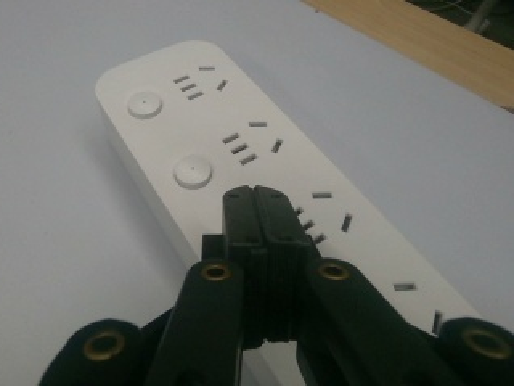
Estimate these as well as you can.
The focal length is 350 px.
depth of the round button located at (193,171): 0.13 meters
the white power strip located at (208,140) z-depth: 0.14 meters
